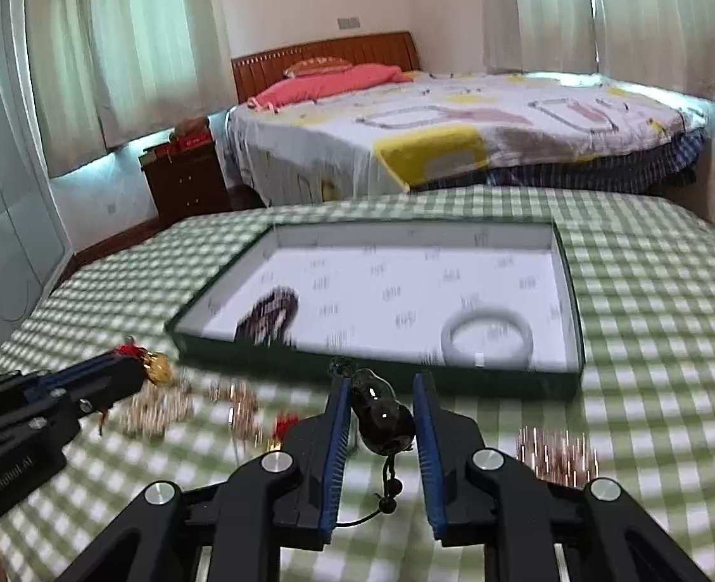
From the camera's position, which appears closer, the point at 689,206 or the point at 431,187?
the point at 431,187

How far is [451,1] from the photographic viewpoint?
200.3 centimetres

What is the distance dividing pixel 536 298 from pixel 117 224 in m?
2.717

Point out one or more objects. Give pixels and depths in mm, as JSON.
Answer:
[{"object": "dark gourd pendant", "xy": [382, 418], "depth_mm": 114}]

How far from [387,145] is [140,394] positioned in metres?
0.523

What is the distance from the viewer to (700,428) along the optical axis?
0.165 metres

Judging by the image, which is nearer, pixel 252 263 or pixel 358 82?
pixel 252 263

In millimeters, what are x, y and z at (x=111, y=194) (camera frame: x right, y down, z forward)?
(-1665, -644, 2173)

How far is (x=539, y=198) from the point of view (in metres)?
0.531

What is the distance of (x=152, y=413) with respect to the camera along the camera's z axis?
0.271 meters

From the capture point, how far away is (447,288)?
0.349m

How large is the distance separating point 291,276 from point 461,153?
41.5 cm

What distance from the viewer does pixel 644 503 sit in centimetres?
14.4

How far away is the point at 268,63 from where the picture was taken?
223.6 cm

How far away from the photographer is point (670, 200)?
1.266 meters

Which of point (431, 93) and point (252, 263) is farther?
point (431, 93)

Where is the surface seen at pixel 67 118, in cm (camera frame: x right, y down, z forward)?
(-182.5, -106.5, 173.0)

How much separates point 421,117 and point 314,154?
25.6 cm
